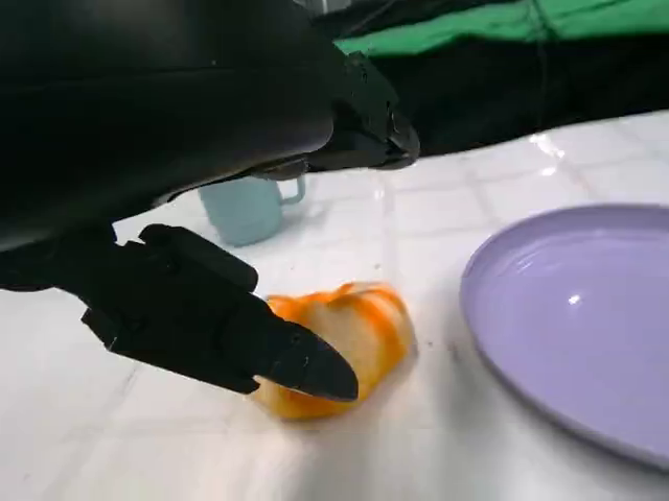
What's the camera depth reading for the orange-striped bread roll @ (x=350, y=334)? Reply in plain English. 20.8 centimetres from the camera.
depth of the spot at pixel (x=502, y=242)
Reply in plain English. About 28.2 centimetres.
Depth reading at the spot at pixel (x=439, y=403)? Reply in plain English. Close to 21.5 centimetres.
What's the depth to the spot at pixel (x=632, y=398)? Reply in plain English. I'd estimate 19.0 centimetres.
So how far away from us is the spot at pixel (x=561, y=429) in this picture? Reply in plain English. Close to 19.1 centimetres.
